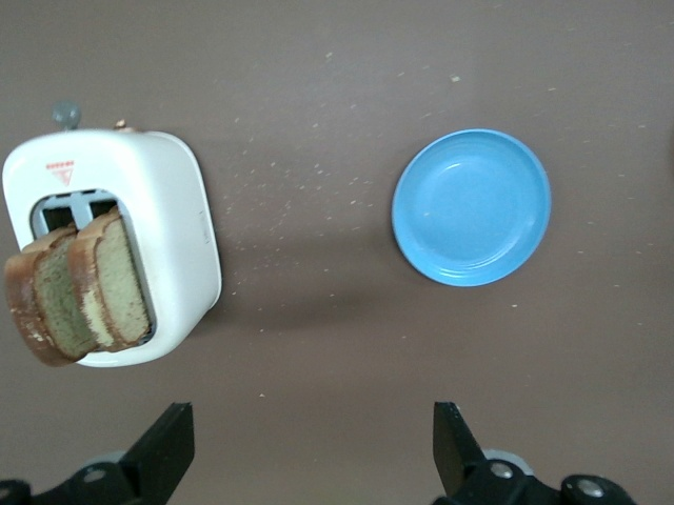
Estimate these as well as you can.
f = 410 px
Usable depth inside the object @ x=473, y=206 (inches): 0.7
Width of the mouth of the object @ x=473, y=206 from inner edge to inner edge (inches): 7.4
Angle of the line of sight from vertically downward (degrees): 13
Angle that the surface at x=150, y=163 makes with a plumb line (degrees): 6
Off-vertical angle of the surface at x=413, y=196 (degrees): 75
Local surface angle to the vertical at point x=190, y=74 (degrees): 90
